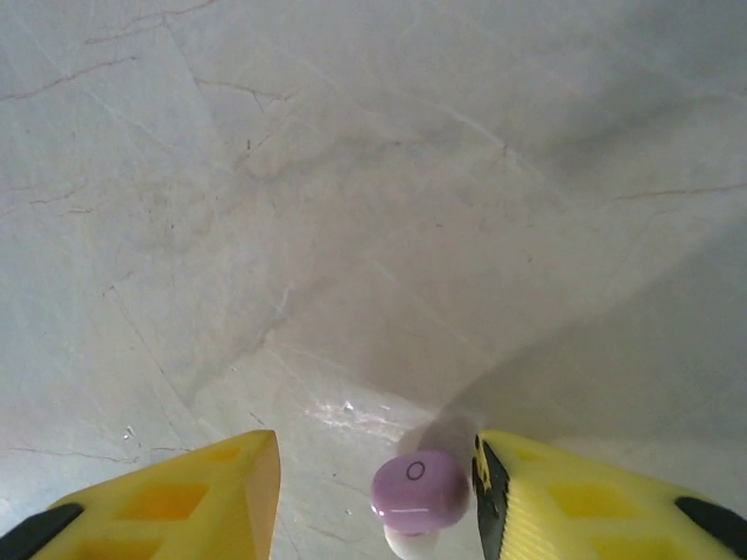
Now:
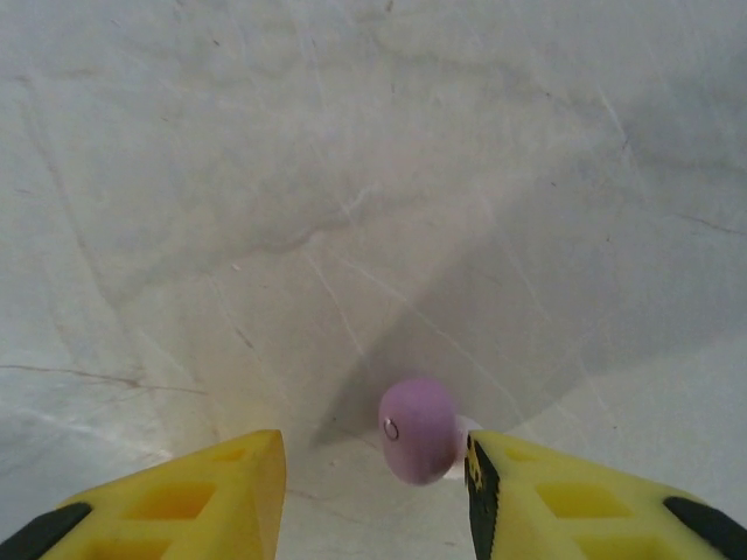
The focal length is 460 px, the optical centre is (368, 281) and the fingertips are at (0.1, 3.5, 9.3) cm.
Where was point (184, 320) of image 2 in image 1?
[221, 409]
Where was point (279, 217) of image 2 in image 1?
[243, 328]
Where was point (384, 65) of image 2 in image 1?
[262, 190]
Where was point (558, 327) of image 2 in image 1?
[508, 369]
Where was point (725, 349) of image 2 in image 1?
out of view
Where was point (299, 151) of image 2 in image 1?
[237, 277]
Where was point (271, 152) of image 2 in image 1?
[222, 284]
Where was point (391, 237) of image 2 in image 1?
[318, 321]
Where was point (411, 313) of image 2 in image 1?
[357, 380]
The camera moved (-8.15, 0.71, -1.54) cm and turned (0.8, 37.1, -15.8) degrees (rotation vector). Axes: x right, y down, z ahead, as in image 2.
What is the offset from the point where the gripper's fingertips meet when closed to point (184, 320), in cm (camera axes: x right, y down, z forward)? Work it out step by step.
Same point in image 1: (221, 409)
Lens distortion: small
With the camera's turn undone = (221, 409) rotated by (-0.8, -37.1, 15.8) degrees = (-352, 370)
Parallax in x = -352 - 184 = -536 px
Pixels from centre = -352 - 368 = -720 px
Depth = (focal length × move right - pixels from centre × move ahead) / parallax = (460 × (-8.15) - (-720) × (-1.54)) / (-536) = (-3749 - 1108.8) / (-536) = -4857.8 / (-536) = 9.1 cm
Right of the camera = (x - centre x) × depth / focal length = (184 - 368) × 9.1 / 460 = -3.6 cm
Down from the camera = (y - centre y) × depth / focal length = (320 - 281) × 9.1 / 460 = 0.8 cm
Offset = (right, down, depth) - fingertips = (-3.6, 0.8, 9.1) - (0.1, 3.5, 9.3) = (-3.7, -2.7, -0.2) cm
Between the fingers? no
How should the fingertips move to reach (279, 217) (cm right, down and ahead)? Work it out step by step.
Same point in image 1: (243, 328)
Lens distortion: small
With the camera's turn undone = (243, 328) rotated by (-0.8, -37.1, 15.8) degrees = (-240, 248)
Parallax in x = -240 - 279 = -519 px
Pixels from centre = -240 - 368 = -608 px
Depth = (focal length × move right - pixels from centre × move ahead) / parallax = (460 × (-8.15) - (-608) × (-1.54)) / (-519) = (-3749 - 936.32) / (-519) = -4685.32 / (-519) = 9.0 cm
Right of the camera = (x - centre x) × depth / focal length = (279 - 368) × 9.0 / 460 = -1.7 cm
Down from the camera = (y - centre y) × depth / focal length = (217 - 281) × 9.0 / 460 = -1.3 cm
Offset = (right, down, depth) - fingertips = (-1.7, -1.3, 9.0) - (0.1, 3.5, 9.3) = (-1.8, -4.8, -0.3) cm
Between the fingers? no
